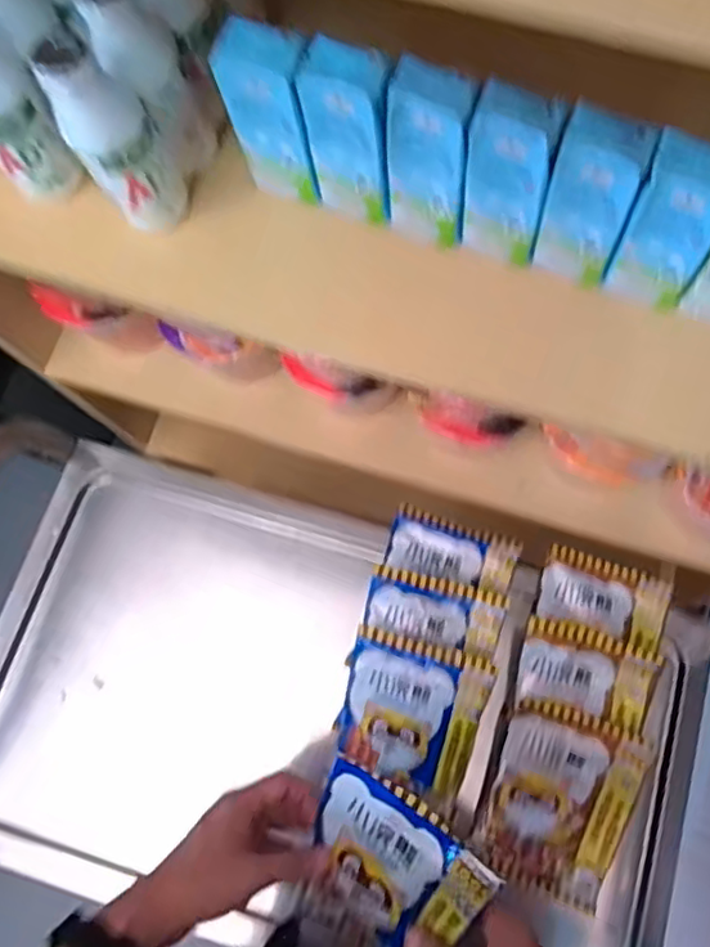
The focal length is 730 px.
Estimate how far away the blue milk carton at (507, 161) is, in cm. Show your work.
Edges: (525, 89), (484, 254)
Actual size ≈ 10.7 cm
Apparent size = √((525 − 484)² + (254 − 89)²) = 170 px
Depth = focal length × actual size / apparent size = 730 × 10.7 / 170 = 45.9 cm
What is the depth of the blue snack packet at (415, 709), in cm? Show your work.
Edges: (490, 664), (442, 814)
Actual size ≈ 14.3 cm
Apparent size = √((490 − 442)² + (814 − 664)²) = 157 px
Depth = focal length × actual size / apparent size = 730 × 14.3 / 157 = 66.5 cm
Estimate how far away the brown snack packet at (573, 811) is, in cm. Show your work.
Edges: (589, 722), (525, 887)
Actual size ≈ 15.7 cm
Apparent size = √((589 − 525)² + (887 − 722)²) = 177 px
Depth = focal length × actual size / apparent size = 730 × 15.7 / 177 = 64.8 cm
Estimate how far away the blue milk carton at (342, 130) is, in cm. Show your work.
Edges: (342, 41), (339, 213)
Actual size ≈ 11.1 cm
Apparent size = √((342 − 339)² + (213 − 41)²) = 172 px
Depth = focal length × actual size / apparent size = 730 × 11.1 / 172 = 47.1 cm
